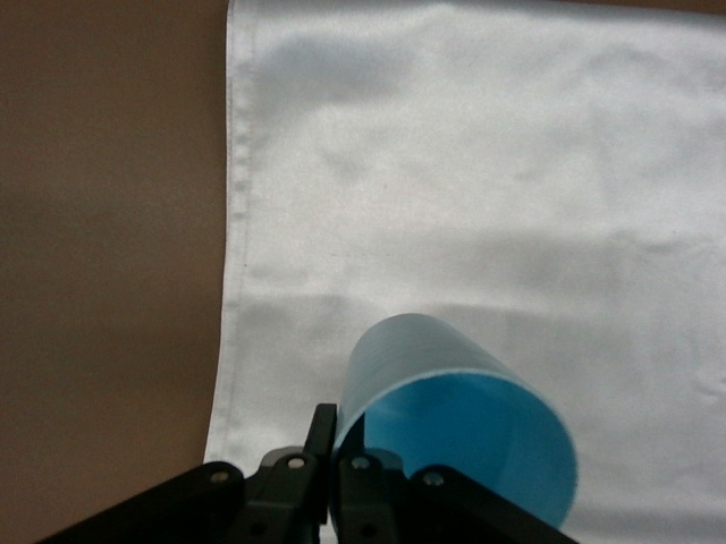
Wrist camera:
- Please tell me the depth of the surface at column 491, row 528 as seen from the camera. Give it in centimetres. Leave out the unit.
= 9
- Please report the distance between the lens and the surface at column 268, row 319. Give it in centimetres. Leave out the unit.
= 26
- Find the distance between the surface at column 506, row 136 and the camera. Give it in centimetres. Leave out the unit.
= 25
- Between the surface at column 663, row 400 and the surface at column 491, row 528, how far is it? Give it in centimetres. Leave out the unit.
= 24
